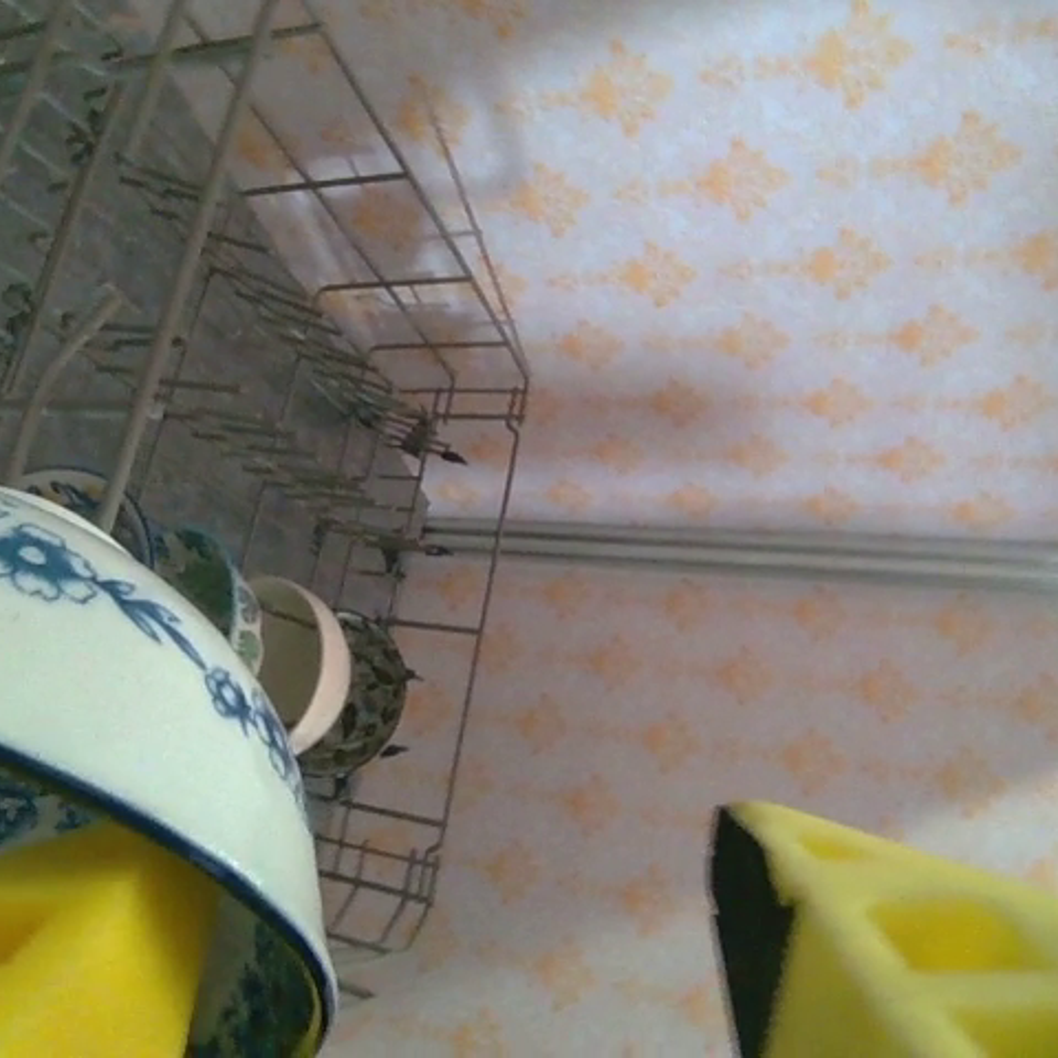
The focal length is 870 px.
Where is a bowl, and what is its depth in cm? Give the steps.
Location: (303, 673)
Opposite edges: (296, 585), (311, 745)
Span in pixels = √((311 - 296)² + (745 - 585)²) = 161 px
Real span ≈ 9.6 cm
Depth = focal length · real span / span in pixels = 870 · 9.6 / 161 = 51.9 cm
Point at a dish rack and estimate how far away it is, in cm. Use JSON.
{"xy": [29, 270], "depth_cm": 46.7}
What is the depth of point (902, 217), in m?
0.531
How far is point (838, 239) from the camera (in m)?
0.557
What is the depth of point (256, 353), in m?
0.659
